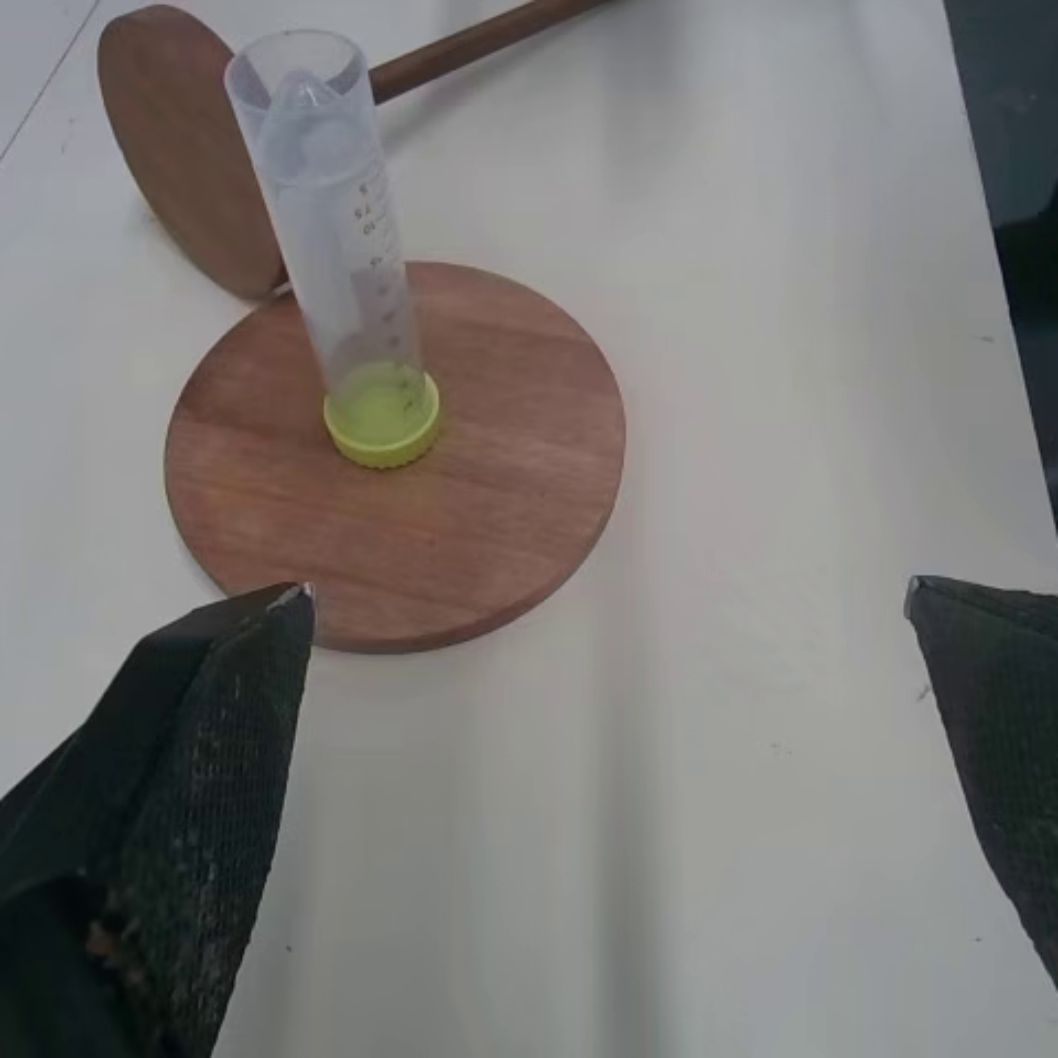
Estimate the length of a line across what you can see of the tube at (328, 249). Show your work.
Actual size ≈ 2.7 cm
Edges: (284, 259), (398, 235)
Size in the image = √((398 - 284)² + (259 - 235)²) = 116 px
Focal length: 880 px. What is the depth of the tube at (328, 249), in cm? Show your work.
Distance from the camera = focal length × actual size / size in the image = 880 × 2.7 / 116 = 20.5 cm
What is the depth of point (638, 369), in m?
0.290
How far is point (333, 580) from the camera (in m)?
0.244
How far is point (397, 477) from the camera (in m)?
0.259
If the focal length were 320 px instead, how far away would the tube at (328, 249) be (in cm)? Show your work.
Distance from the camera = focal length × actual size / size in the image = 320 × 2.7 / 116 = 7.4 cm
